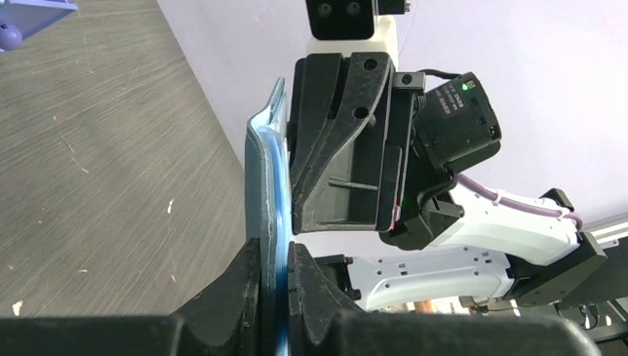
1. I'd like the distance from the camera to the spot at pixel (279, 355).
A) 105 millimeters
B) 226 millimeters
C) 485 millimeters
A)
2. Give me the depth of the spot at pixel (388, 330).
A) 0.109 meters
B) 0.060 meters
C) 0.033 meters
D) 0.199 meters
C)
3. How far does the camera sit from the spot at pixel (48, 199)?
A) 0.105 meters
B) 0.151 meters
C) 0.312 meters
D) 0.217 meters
C)
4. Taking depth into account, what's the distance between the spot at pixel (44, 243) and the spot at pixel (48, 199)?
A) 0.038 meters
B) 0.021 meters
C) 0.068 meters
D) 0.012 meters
A)
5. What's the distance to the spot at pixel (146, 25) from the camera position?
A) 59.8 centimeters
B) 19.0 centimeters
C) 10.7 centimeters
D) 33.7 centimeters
A)
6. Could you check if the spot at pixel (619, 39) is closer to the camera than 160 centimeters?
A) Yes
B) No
A)
